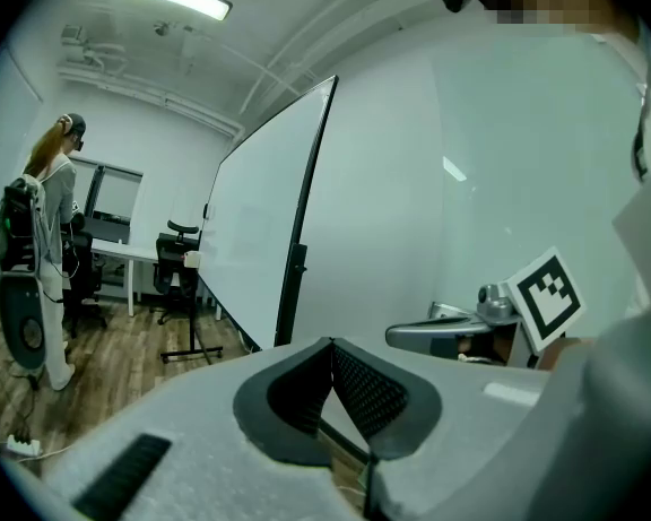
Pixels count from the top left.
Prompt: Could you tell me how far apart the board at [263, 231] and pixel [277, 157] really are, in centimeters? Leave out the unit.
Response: 27.9

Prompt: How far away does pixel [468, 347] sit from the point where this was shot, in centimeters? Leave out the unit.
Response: 13.3

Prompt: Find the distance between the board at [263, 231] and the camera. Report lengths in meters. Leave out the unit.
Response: 0.536

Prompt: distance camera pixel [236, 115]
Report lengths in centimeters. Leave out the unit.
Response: 253.8

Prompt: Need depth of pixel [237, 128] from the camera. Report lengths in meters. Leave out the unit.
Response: 2.512

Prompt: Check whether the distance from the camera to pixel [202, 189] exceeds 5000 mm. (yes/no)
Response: no

